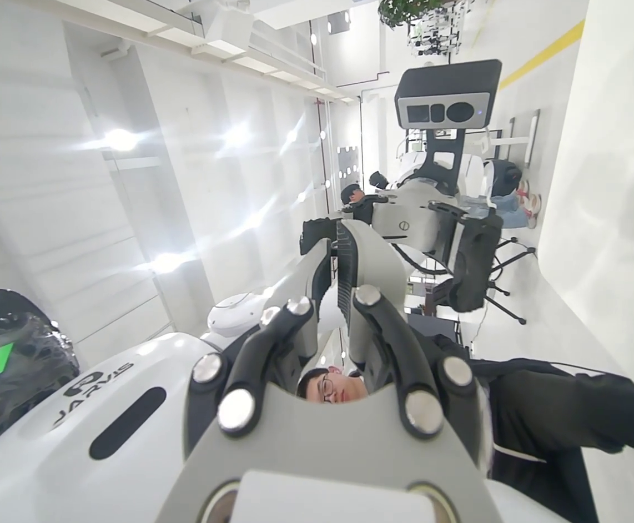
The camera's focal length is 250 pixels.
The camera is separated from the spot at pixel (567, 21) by 1.37 m.
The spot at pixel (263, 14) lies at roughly 3.77 m from the camera.
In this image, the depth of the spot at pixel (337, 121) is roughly 6.32 m.
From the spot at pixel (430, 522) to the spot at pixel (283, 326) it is 0.05 m.
